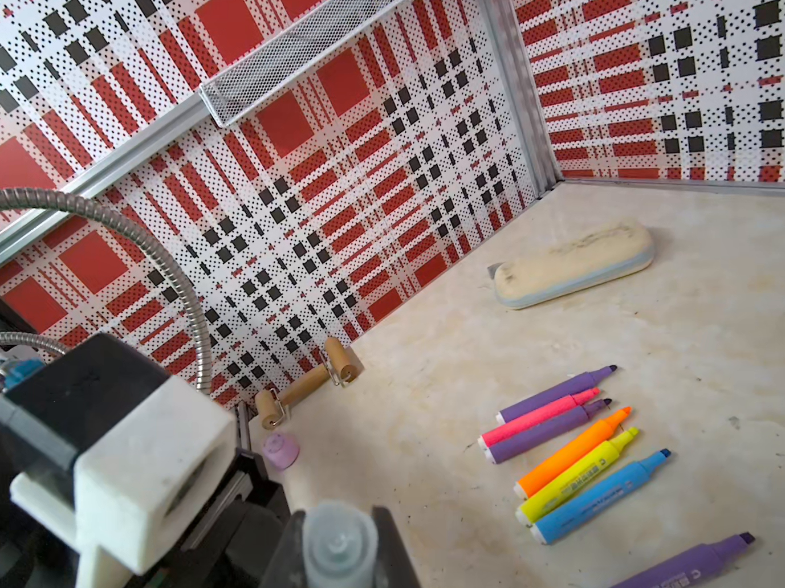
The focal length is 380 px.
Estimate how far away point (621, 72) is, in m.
0.557
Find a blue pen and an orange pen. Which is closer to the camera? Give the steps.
Blue pen: at (605, 491), depth ≈ 30.2 cm
Orange pen: at (601, 430), depth ≈ 33.8 cm
Compare the depths: 30.2 < 33.8
Answer: blue pen
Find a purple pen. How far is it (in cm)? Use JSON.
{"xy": [586, 380], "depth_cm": 38.0}
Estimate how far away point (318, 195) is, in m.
0.666
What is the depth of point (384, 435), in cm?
48.4
